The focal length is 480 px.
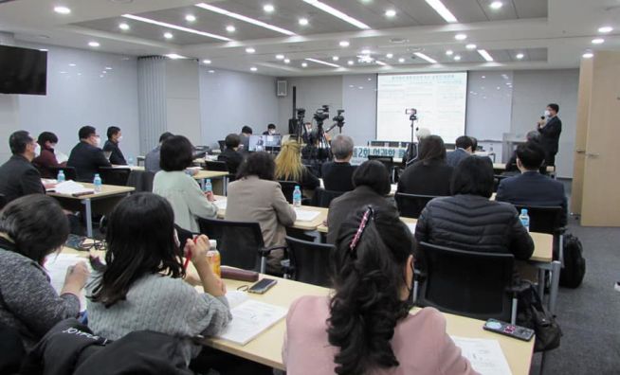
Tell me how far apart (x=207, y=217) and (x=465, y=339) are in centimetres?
227

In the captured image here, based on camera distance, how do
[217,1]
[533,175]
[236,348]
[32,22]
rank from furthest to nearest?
1. [32,22]
2. [217,1]
3. [533,175]
4. [236,348]

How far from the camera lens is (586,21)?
19.9ft

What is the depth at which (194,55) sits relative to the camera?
31.7ft

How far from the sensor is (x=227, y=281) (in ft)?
7.34

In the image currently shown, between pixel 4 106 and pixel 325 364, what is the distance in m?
8.23

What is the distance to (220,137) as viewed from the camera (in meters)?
12.4

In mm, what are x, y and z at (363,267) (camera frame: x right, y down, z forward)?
(120, 179, 1070)

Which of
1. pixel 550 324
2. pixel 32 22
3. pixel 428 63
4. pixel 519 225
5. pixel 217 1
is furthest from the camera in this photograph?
pixel 428 63

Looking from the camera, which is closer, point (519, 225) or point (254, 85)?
point (519, 225)

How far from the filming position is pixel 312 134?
777cm

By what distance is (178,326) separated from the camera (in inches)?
58.9

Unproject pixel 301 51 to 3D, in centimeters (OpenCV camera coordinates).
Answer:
(-15, -259, 910)

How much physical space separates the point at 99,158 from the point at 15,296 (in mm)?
5057

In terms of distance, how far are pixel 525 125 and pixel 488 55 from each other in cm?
267

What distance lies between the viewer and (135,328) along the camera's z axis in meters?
1.45

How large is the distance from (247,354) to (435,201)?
57.6 inches

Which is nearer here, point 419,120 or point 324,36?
point 324,36

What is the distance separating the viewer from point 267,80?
1393 centimetres

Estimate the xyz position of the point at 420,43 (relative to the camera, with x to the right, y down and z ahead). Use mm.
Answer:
(1835, -2402, 7953)

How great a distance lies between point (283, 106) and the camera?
1447 centimetres

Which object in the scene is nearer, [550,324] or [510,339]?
[510,339]

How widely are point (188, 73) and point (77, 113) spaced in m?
2.42
